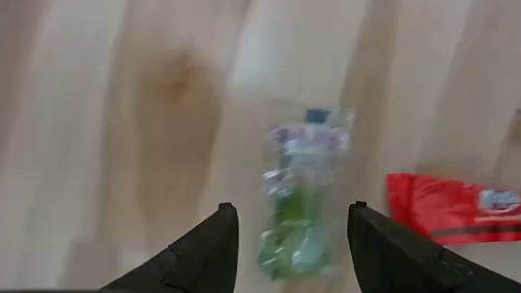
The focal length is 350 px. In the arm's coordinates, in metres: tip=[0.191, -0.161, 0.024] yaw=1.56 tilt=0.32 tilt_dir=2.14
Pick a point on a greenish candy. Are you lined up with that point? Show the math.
Greenish candy: at (295, 224)
Going straight down, the gripper lands at: (265, 190)
Gap right in the image ≈ 0.013 m
Gap up in the image ≈ -0.016 m
Image right, in the arm's axes = (cos(yaw), sin(yaw)) = (cos(1.56), sin(1.56)) = (0.011, 1.000)
Image up, in the arm's axes = (-sin(yaw), cos(yaw)) = (-1.000, 0.011)
Move = gap right × image right + gap up × image up = 0.013 × (0.011, 1.000) + (-0.016) × (-1.000, 0.011) = (0.016, 0.013) m
Target = tip + move = (0.191, -0.161) + (0.016, 0.013) = (0.207, -0.148) m
Distance to move = √(0.016² + 0.013²) = 0.021 m
Lined up (within 0.02 m)? 0.021 ≥ 0.02, so no
